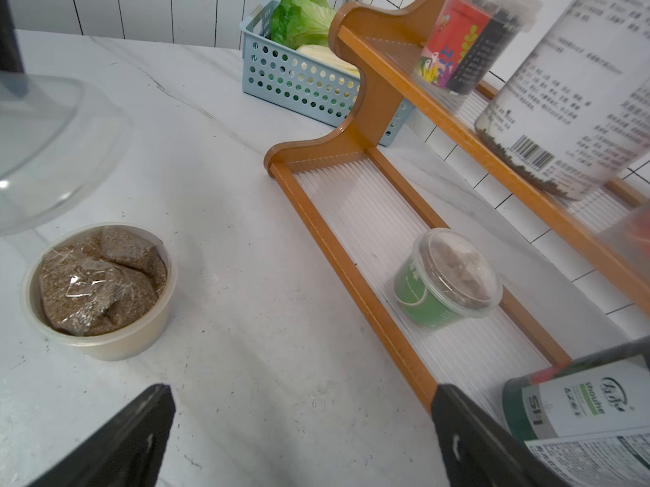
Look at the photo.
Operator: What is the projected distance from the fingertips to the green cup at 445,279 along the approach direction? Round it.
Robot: That'd be 5 in.
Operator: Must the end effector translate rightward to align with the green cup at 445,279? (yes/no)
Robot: yes
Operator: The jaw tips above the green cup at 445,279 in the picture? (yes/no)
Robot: No.
